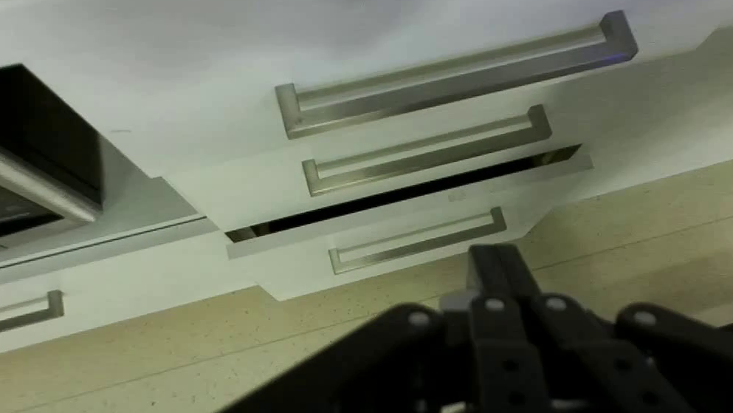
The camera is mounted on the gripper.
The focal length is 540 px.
What distance separates the microwave niche @ (12,138) from the camera?
A) 14.2cm B) 25.5cm C) 45.8cm D) 7.9cm
Answer: C) 45.8cm
What distance separates the spot at (207,245) from the camera?
A) 65.9cm B) 35.8cm C) 19.4cm
Answer: A) 65.9cm
What distance separates the spot at (683,117) from the camera?
A) 104.5cm B) 69.4cm
Answer: B) 69.4cm
What distance separates the spot at (353,244) from the camera?
A) 340.9cm B) 119.8cm C) 71.0cm D) 202.1cm
Answer: C) 71.0cm
What distance separates the spot at (524,99) from the camera?
A) 21.8cm B) 46.1cm C) 10.3cm D) 97.3cm
Answer: B) 46.1cm
What distance separates the spot at (88,40) from the camera?
A) 14.6cm B) 27.1cm C) 93.5cm D) 50.4cm
Answer: B) 27.1cm
Do you think the spot at (406,282) or the spot at (504,210) is closer to the camera?
A) the spot at (406,282) B) the spot at (504,210)
Answer: B) the spot at (504,210)
